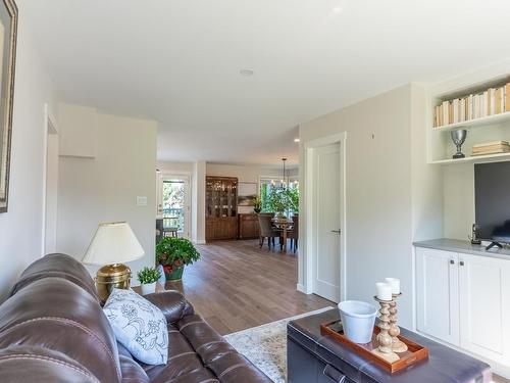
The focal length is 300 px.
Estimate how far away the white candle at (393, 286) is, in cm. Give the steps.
Edge pixels: (393, 277), (393, 295)
Actual size ≈ 8.9 cm
Size in pixels = 295 - 277 = 18 px
Distance from the camera = focal length · actual size / size in pixels = 300 · 8.9 / 18 = 148.3 cm
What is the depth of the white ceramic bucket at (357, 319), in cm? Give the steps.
Edge pixels: (357, 300), (357, 343)
Actual size ≈ 23.2 cm
Size in pixels = 343 - 300 = 43 px
Distance from the camera = focal length · actual size / size in pixels = 300 · 23.2 / 43 = 161.9 cm
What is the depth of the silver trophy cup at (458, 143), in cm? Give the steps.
Edge pixels: (459, 128), (459, 158)
Actual size ≈ 27.0 cm
Size in pixels = 158 - 128 = 30 px
Distance from the camera = focal length · actual size / size in pixels = 300 · 27.0 / 30 = 270.0 cm
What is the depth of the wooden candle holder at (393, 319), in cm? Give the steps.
Edge pixels: (392, 293), (399, 353)
Actual size ≈ 30.4 cm
Size in pixels = √((399 - 392)² + (353 - 293)²) = 60 px
Distance from the camera = focal length · actual size / size in pixels = 300 · 30.4 / 60 = 152.0 cm
